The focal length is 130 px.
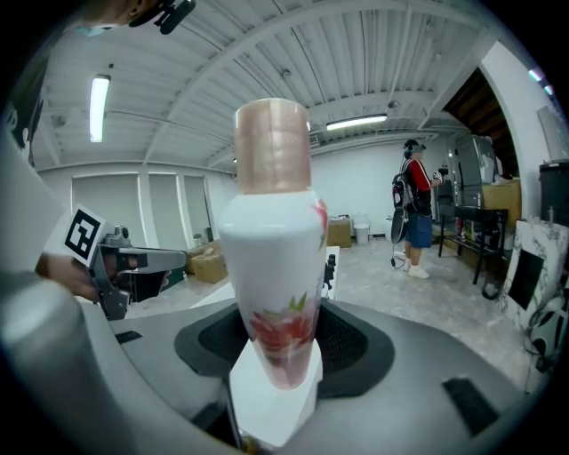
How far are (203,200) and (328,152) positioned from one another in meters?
3.756

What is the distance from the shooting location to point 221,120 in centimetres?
186.8

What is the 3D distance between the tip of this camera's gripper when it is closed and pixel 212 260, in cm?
241.0

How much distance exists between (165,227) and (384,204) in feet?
17.958

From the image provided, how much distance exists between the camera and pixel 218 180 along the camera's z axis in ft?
12.621

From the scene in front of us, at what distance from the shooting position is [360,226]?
300.6 cm

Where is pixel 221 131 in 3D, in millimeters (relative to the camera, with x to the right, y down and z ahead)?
(-1258, -1979, 2175)

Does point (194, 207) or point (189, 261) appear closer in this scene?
point (189, 261)

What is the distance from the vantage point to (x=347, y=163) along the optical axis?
3.185 metres

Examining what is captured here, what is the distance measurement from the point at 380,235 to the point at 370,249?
1.041 metres

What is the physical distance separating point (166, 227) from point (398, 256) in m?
4.881

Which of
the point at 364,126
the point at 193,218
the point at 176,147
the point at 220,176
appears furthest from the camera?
the point at 220,176

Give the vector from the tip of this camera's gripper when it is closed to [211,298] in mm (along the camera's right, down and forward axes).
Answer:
(-452, 372, 616)

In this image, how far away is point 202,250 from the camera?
2446mm

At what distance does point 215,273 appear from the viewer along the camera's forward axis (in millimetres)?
2149

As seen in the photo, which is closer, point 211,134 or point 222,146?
point 211,134

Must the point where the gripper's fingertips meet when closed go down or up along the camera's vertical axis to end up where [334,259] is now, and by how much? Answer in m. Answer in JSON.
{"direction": "down", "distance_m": 0.151}

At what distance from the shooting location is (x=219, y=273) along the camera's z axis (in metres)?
2.222

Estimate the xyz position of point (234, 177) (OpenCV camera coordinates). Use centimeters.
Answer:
(-178.6, -186.6, 439.1)

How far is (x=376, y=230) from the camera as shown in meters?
3.191

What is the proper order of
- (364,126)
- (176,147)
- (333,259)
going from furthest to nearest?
1. (364,126)
2. (176,147)
3. (333,259)

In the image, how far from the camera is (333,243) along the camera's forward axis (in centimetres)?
296.5

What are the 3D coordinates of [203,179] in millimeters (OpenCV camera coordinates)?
(-2408, -1506, 3460)

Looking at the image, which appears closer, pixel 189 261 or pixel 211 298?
pixel 211 298

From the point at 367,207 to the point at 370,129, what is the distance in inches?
81.48

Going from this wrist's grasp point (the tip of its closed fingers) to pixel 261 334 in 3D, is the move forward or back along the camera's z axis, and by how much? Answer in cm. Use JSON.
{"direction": "back", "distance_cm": 4.7}

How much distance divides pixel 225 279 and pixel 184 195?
242.9 centimetres
